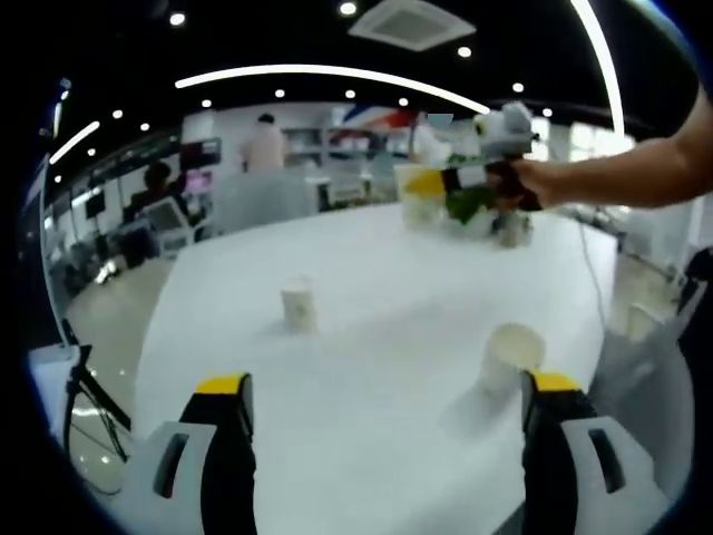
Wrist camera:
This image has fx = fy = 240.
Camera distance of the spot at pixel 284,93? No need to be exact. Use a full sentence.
The z-distance from the camera to the spot at pixel 284,93 is 367 centimetres.
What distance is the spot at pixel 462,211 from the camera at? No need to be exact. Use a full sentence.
The photo places the spot at pixel 462,211 at a depth of 78 centimetres.
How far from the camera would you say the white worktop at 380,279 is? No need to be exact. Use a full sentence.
The camera sees the white worktop at 380,279 at a depth of 56 centimetres.
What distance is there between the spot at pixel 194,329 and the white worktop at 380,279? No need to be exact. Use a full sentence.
A string stretched from the spot at pixel 194,329 to the white worktop at 380,279 would measure 44 centimetres.
